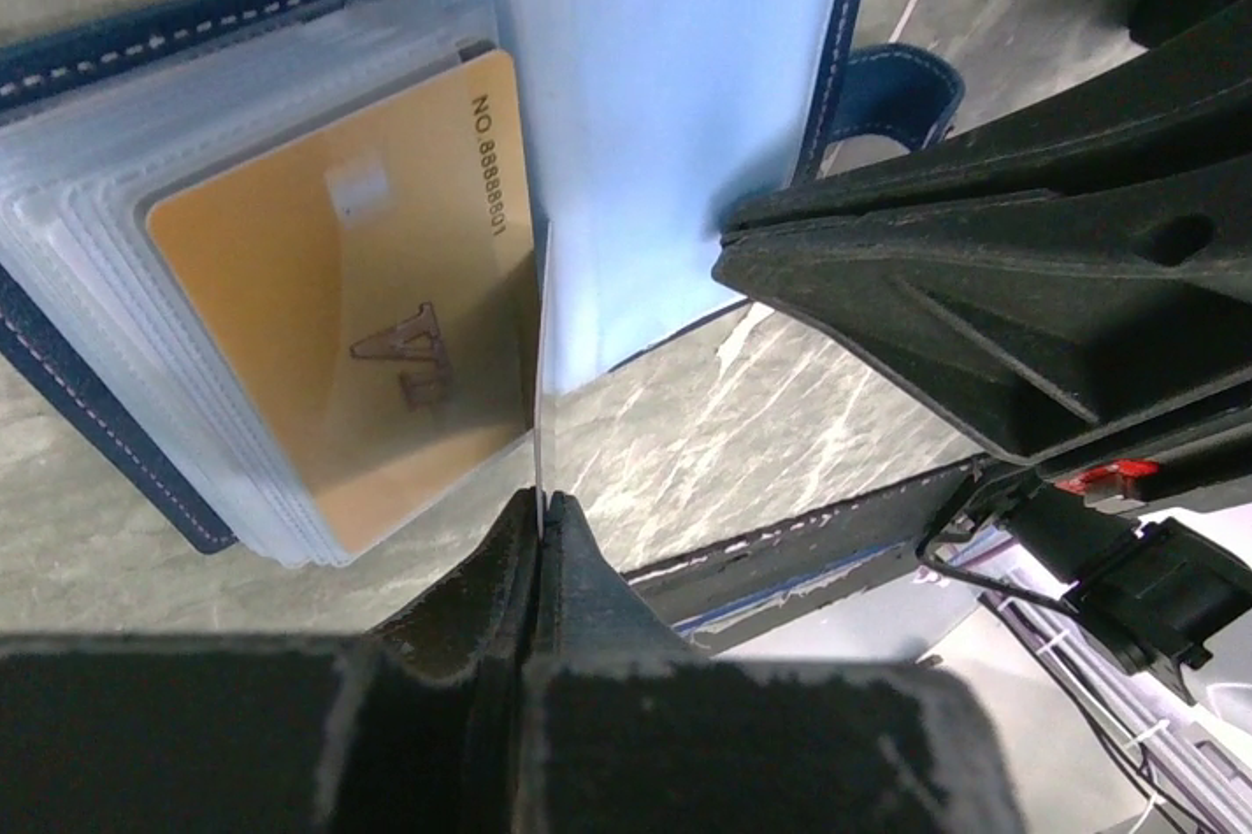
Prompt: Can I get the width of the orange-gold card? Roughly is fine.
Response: 5 centimetres

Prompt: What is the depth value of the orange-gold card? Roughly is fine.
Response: 11 centimetres

